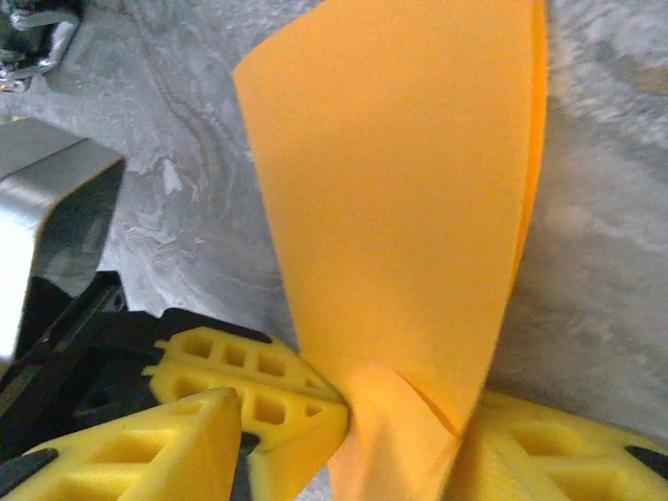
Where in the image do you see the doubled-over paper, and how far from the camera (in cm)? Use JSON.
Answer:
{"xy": [407, 209], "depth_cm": 10.1}

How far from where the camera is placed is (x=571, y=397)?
8.3 cm

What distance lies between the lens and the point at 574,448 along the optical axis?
67 mm

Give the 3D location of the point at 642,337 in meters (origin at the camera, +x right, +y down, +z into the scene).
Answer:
(0.055, 0.015, 0.072)

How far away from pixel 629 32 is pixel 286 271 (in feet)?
0.373

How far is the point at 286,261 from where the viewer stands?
5.75 inches

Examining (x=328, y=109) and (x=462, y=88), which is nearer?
(x=462, y=88)

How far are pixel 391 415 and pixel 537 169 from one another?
0.075 metres

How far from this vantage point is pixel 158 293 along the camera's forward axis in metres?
0.259

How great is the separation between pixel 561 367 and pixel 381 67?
0.078 meters

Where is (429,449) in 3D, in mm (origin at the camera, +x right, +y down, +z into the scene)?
(23, 48, 98)

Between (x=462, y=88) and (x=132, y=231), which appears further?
(x=132, y=231)

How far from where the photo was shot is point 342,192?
11.6cm

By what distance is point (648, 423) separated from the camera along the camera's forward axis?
74mm

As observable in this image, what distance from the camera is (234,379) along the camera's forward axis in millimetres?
125

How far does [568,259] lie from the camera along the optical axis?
3.07 inches

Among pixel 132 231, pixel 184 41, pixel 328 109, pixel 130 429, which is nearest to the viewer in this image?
pixel 130 429

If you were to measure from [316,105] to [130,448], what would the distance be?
9.4 centimetres
